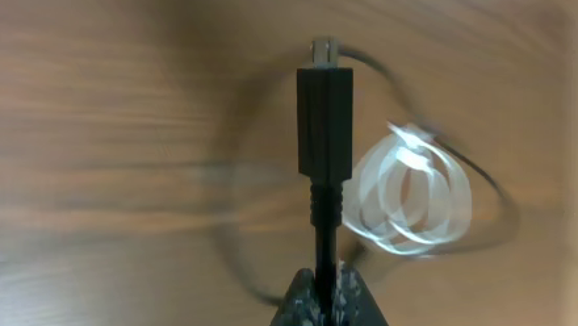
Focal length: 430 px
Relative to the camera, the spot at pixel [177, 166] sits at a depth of 31.5 centimeters.
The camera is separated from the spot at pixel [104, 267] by 29.1 centimeters.
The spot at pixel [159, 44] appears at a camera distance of 30.9 centimeters.
